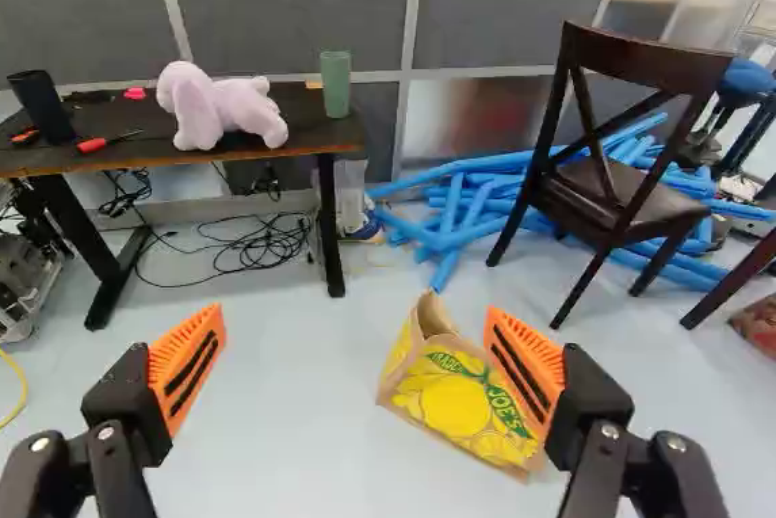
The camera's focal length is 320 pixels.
1. On screen, must the bag at pixel (440,381) move down or up to reach the black cup?
up
2. Is the black cup too wide for the fingers, given they open to 200 mm? True or false?
false
3. Find the green tumbler in the image. Is the black cup to the right or left of it?
left
